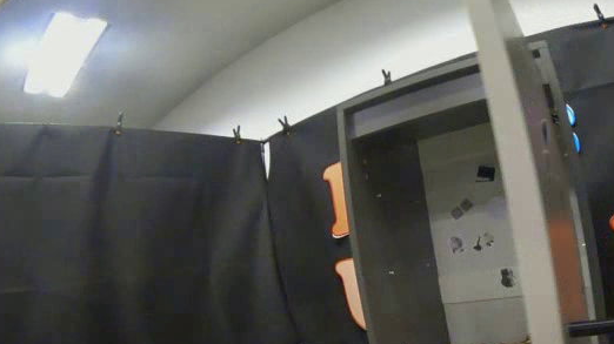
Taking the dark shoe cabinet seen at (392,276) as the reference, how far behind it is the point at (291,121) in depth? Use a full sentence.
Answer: Relative to the camera, the point at (291,121) is deeper than the dark shoe cabinet seen at (392,276) by 1.01m.
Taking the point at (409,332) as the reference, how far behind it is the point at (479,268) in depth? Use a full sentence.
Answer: Relative to the camera, the point at (479,268) is deeper than the point at (409,332) by 0.10m.
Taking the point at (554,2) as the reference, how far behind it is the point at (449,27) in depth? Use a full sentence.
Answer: Relative to the camera, the point at (449,27) is deeper than the point at (554,2) by 0.42m.
